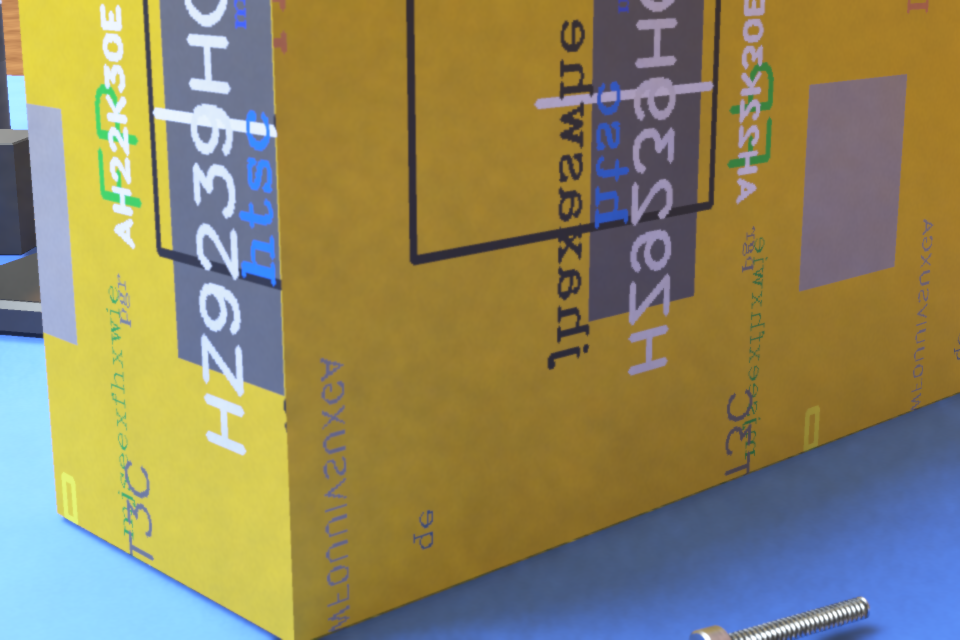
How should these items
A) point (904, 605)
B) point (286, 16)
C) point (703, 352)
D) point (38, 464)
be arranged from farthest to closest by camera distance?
point (38, 464)
point (703, 352)
point (904, 605)
point (286, 16)

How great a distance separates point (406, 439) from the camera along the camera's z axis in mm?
194

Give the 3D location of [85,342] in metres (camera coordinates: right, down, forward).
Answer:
(-0.056, 0.003, 0.214)

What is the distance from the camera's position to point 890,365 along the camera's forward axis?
272 mm

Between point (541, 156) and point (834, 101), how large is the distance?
68 millimetres

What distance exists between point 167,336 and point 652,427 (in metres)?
0.075

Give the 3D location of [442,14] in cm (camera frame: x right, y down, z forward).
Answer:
(-0.5, -3.8, 18.5)

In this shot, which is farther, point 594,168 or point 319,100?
point 594,168

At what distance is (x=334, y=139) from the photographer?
177 millimetres

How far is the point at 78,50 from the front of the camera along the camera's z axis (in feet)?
0.662

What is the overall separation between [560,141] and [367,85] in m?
0.034

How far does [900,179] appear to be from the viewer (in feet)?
0.864

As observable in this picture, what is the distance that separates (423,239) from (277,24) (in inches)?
1.36

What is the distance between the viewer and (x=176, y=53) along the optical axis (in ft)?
0.604

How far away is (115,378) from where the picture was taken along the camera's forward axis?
21.0 cm

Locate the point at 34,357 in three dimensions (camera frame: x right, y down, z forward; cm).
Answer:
(-9.4, 0.8, 32.0)

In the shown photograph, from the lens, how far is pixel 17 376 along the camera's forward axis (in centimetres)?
30.6

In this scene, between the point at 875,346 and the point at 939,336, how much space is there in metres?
0.022

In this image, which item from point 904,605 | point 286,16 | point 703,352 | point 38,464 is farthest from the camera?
point 38,464

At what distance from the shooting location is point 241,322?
0.184m

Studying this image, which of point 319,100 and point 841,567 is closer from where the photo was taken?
point 319,100

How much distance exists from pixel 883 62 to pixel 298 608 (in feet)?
0.450
